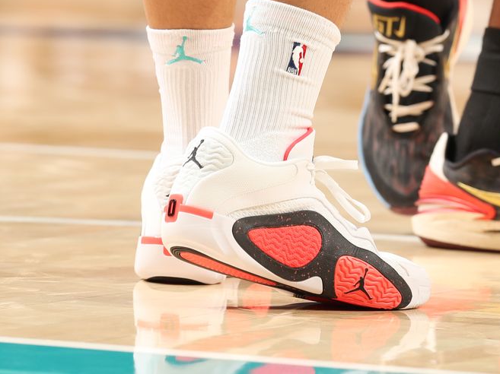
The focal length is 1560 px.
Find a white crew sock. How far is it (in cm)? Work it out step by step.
Location: (277, 77)
Endpoints: (256, 157), (295, 7)
Size in pixels = sqrt((295 - 256)^2 + (157 - 7)^2) = 155 px
Real size: about 16.0 cm
Distance from the camera = focal length * real size / size in pixels = 1560 * 16.0 / 155 = 161.0 cm
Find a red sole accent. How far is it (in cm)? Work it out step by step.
Location: (224, 268)
Endpoints: (179, 254), (275, 285)
Size in pixels = sqrt((275 - 179)^2 + (285 - 254)^2) = 101 px
Real size: about 10.2 cm
Distance from the camera = focal length * real size / size in pixels = 1560 * 10.2 / 101 = 157.5 cm
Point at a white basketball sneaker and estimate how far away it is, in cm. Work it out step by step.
Location: (283, 226)
Endpoints: (176, 178), (427, 294)
Size in pixels = sqrt((427 - 176)^2 + (294 - 178)^2) = 277 px
Real size: about 28.2 cm
Distance from the camera = focal length * real size / size in pixels = 1560 * 28.2 / 277 = 158.8 cm
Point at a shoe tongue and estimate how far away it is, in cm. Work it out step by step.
Location: (403, 20)
Endpoints: (370, 11), (442, 31)
Size in pixels = sqrt((442 - 370)^2 + (31 - 11)^2) = 75 px
Real size: about 10.5 cm
Distance from the camera = focal length * real size / size in pixels = 1560 * 10.5 / 75 = 218.4 cm
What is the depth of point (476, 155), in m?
2.084
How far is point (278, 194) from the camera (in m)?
1.590
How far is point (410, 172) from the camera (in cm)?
219.7
